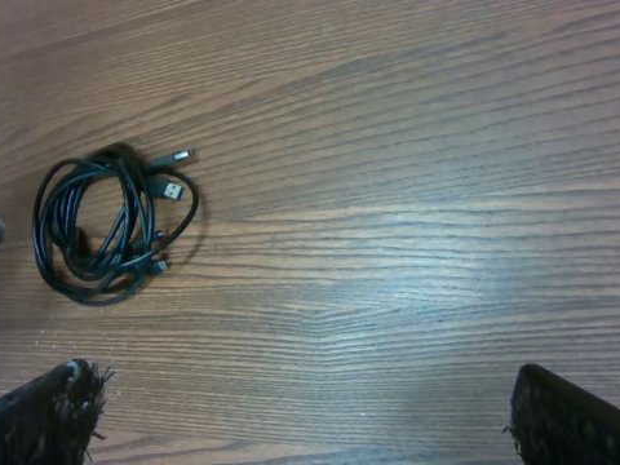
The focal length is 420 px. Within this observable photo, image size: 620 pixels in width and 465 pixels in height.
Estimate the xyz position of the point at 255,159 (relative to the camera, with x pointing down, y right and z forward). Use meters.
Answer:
(-0.059, -0.044, 0.338)

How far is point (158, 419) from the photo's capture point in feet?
1.047

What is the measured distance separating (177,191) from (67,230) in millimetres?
112

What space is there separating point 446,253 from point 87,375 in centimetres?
23.7

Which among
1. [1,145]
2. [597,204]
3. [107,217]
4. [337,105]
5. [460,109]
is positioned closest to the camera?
[597,204]

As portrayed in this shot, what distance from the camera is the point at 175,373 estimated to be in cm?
32.2

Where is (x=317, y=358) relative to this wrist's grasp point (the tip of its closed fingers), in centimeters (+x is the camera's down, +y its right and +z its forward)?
(5.4, 0.5, 19.8)

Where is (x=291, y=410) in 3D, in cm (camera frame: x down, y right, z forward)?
(12.3, -1.3, 29.1)

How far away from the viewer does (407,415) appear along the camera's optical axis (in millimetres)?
269

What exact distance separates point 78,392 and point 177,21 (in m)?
0.391

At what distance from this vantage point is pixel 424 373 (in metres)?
0.271

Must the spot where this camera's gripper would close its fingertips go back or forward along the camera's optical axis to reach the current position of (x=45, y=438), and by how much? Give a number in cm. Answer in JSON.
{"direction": "back", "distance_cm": 1.8}

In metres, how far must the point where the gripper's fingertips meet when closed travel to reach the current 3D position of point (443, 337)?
0.200

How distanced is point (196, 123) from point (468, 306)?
262 mm

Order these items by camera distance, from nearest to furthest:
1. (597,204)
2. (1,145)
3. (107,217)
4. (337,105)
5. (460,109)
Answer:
1. (597,204)
2. (460,109)
3. (337,105)
4. (107,217)
5. (1,145)

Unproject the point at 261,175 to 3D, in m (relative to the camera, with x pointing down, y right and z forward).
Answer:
(-0.046, -0.038, 0.334)

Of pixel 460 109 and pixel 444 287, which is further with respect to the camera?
pixel 460 109

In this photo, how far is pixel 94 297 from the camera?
357 millimetres

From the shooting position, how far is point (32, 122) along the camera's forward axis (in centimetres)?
42.2

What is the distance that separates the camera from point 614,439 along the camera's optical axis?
0.066 meters

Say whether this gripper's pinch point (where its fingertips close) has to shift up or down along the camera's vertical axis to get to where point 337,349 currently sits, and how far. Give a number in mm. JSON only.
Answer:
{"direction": "down", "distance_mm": 46}

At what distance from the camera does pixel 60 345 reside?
0.358m

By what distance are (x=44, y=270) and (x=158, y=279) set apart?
0.368ft

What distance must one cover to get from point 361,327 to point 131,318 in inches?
7.48

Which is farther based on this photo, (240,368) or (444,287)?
(240,368)

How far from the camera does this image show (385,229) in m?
0.297

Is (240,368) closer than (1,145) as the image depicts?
Yes
